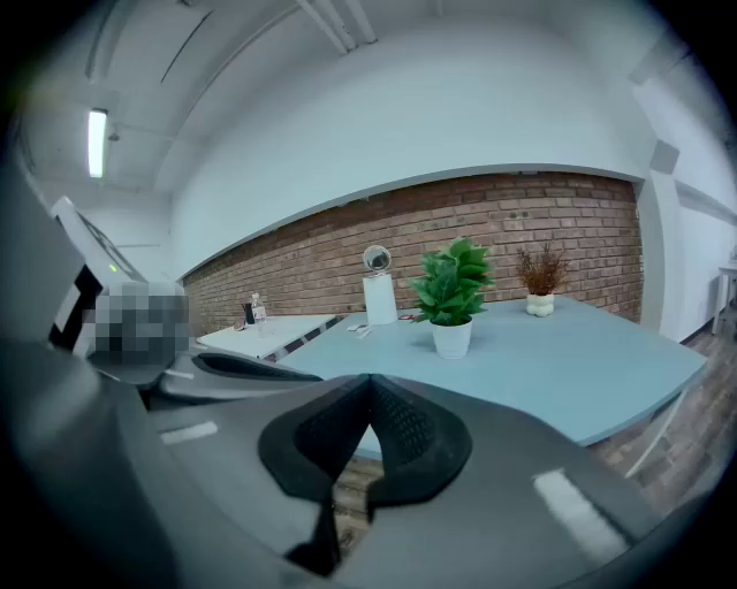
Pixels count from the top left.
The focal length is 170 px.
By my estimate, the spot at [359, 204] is nine hundred thirty-one millimetres from the camera.
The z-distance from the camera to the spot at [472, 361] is three hundred fifty-two millimetres.
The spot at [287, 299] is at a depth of one thousand two hundred seven millimetres.
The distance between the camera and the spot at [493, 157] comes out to five hundred sixty-nine millimetres.
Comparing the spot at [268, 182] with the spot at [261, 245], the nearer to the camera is the spot at [268, 182].
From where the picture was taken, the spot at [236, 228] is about one thousand one hundred twenty millimetres away.
